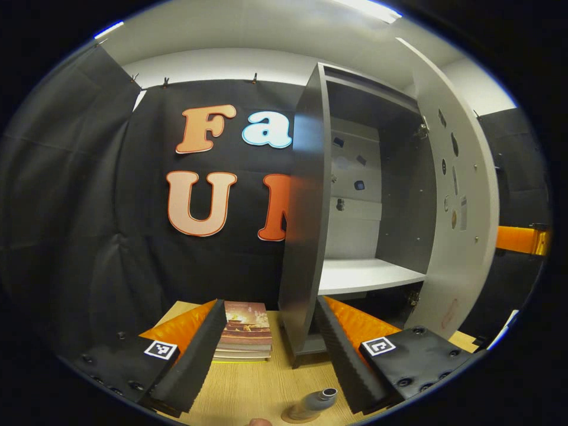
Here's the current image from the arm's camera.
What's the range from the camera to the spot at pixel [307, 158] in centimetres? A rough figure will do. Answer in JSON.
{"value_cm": 45}
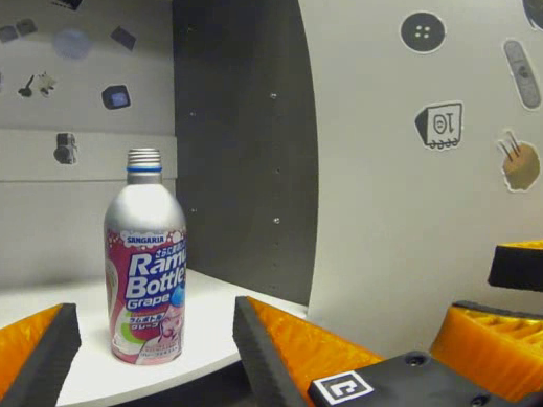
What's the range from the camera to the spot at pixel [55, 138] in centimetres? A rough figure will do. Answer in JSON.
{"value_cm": 36}
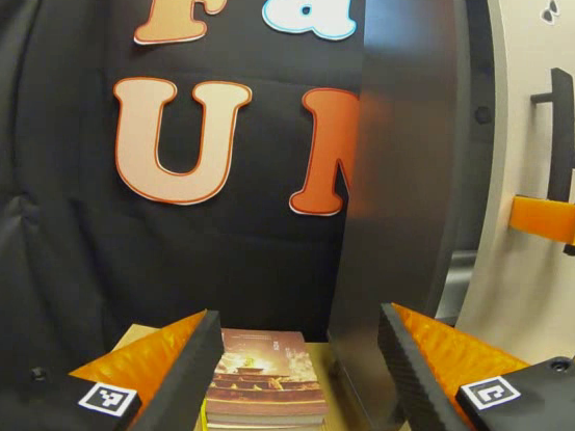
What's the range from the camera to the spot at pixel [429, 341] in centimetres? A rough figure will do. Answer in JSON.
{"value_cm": 12}
